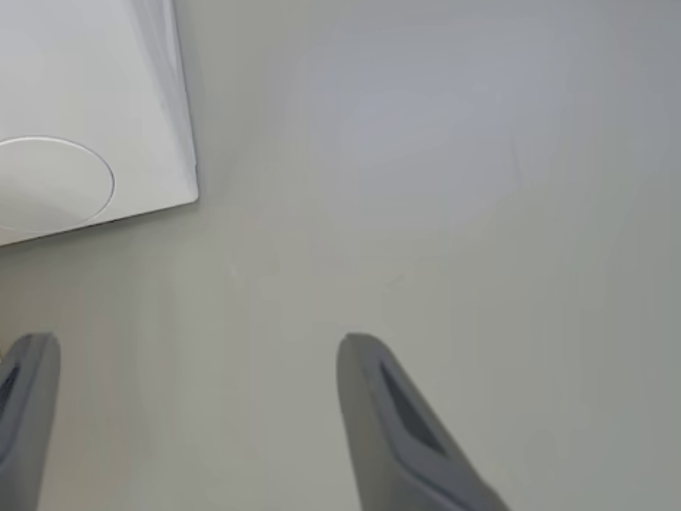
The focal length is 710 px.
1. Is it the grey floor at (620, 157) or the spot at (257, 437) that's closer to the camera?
the spot at (257, 437)
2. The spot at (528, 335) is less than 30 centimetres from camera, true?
no
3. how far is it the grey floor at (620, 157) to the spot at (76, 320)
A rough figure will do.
40 centimetres
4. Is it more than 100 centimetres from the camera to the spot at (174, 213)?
no
